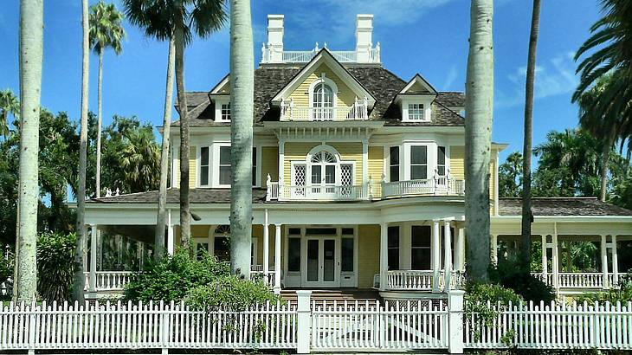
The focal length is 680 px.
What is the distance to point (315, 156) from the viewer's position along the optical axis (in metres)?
29.1

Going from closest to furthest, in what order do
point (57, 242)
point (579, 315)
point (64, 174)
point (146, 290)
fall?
point (579, 315)
point (146, 290)
point (57, 242)
point (64, 174)

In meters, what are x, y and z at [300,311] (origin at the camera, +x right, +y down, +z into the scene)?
(-0.33, 2.90, 14.81)

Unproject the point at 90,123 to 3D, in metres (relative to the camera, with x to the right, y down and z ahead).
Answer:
(-17.31, -4.15, 52.50)

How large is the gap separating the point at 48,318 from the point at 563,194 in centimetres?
4251

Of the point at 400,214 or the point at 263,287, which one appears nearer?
the point at 263,287

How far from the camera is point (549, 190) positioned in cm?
5050

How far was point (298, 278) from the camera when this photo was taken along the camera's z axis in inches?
1145

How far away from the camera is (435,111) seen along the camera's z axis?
29.9m

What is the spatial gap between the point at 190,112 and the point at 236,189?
15.0 m

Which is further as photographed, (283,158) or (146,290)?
(283,158)

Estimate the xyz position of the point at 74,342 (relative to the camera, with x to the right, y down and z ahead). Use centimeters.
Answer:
(-522, 357, 1482)

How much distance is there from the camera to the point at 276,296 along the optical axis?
633 inches

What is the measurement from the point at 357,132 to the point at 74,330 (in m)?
16.4

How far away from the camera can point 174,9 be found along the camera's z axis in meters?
23.1

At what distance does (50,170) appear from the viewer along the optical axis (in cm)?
4309

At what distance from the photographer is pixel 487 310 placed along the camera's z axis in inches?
575

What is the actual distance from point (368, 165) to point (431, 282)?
6.07m

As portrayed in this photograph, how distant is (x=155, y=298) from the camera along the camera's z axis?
18.9m

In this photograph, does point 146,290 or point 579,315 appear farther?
point 146,290

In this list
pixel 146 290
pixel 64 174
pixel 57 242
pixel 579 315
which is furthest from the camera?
pixel 64 174

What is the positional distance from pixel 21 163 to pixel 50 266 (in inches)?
448

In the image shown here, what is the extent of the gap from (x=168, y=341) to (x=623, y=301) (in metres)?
10.3
